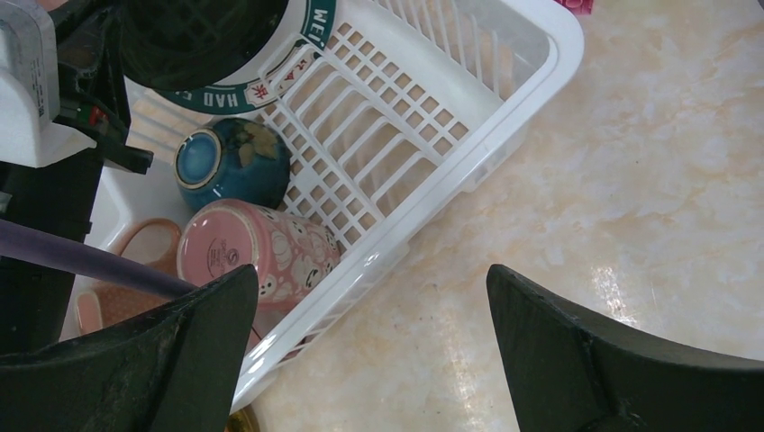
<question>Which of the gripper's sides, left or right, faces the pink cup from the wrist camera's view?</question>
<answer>Left</answer>
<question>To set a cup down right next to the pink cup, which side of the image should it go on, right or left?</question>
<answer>Left</answer>
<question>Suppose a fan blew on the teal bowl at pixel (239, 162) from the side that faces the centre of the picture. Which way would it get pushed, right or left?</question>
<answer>Left</answer>
